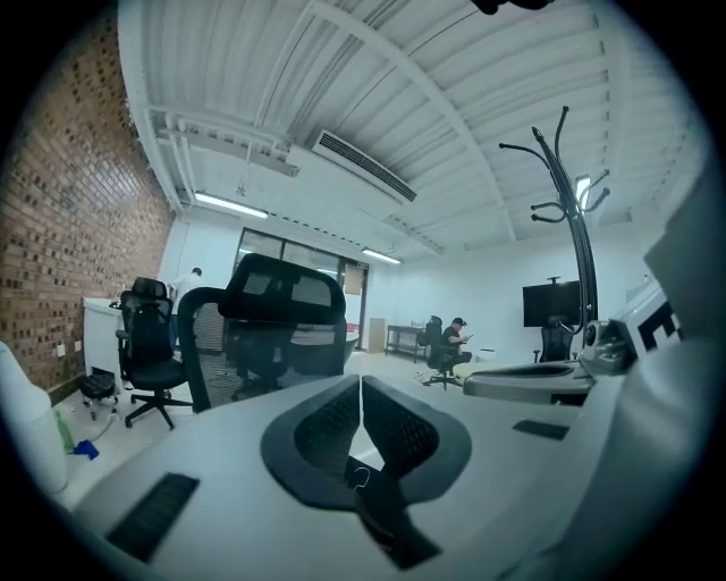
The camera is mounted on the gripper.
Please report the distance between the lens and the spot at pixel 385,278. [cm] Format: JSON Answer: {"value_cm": 891.7}
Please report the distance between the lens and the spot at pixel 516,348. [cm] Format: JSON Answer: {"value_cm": 441.1}
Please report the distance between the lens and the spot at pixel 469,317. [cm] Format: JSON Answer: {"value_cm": 587.5}
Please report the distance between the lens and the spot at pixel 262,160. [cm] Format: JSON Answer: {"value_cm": 293.0}
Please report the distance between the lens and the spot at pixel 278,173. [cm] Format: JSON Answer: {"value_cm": 318.9}
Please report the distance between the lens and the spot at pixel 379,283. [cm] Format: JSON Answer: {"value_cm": 880.3}
